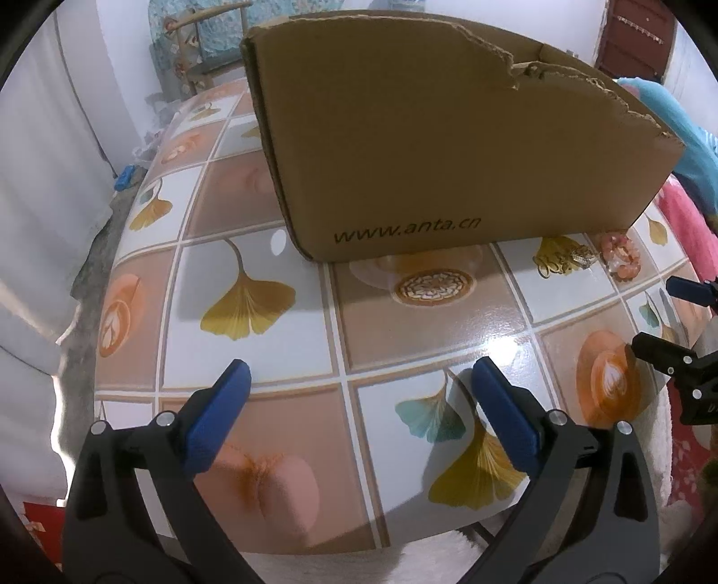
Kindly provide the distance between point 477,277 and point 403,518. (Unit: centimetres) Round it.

about 12 centimetres

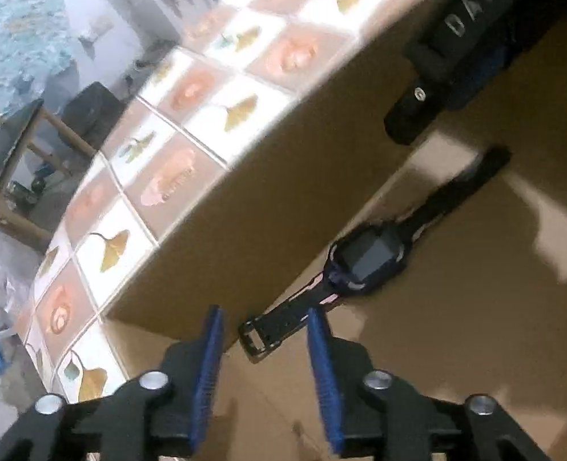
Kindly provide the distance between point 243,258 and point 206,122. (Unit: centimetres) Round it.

about 22 centimetres

